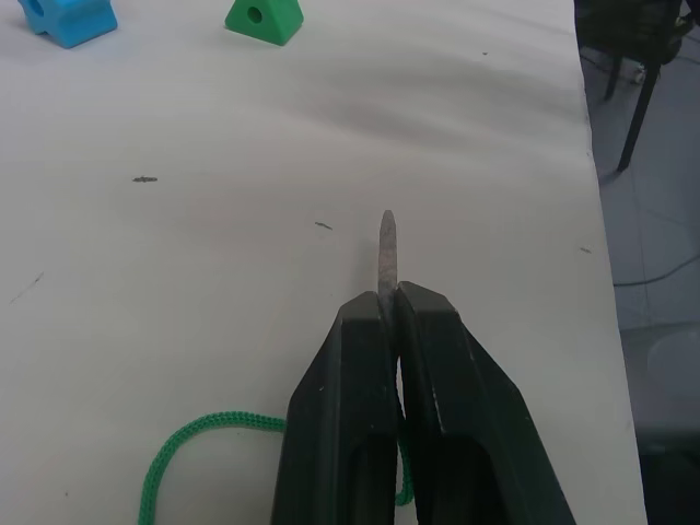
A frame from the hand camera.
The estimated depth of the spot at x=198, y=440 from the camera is 10.0 cm.
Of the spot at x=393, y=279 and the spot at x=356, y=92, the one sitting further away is the spot at x=356, y=92.
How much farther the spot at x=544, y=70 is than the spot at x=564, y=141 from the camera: 4.6 cm.
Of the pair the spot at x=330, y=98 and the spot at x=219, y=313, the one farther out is the spot at x=330, y=98.
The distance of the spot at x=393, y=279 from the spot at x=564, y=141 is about 14.2 cm.
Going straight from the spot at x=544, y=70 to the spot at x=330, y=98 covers 13.9 cm.
